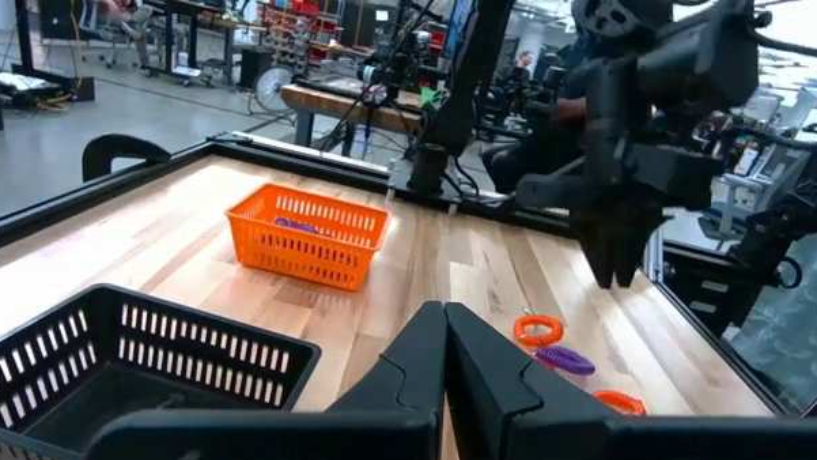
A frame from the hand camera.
Is the black basket at (124, 353) within a radius of 70 centimetres around the gripper fingertips? Return a boolean.
True
Please give the horizontal and the vertical move that line up the jaws with the purple spring keychain at (562, 358).
Right 12.7 centimetres / down 17.3 centimetres.
Would moving the gripper 20 centimetres in its pointing direction leave it still before the orange basket at (326, 257)? Return a boolean.
True
Should the TCP slide left or right to align with the orange basket at (326, 257)?
Left.
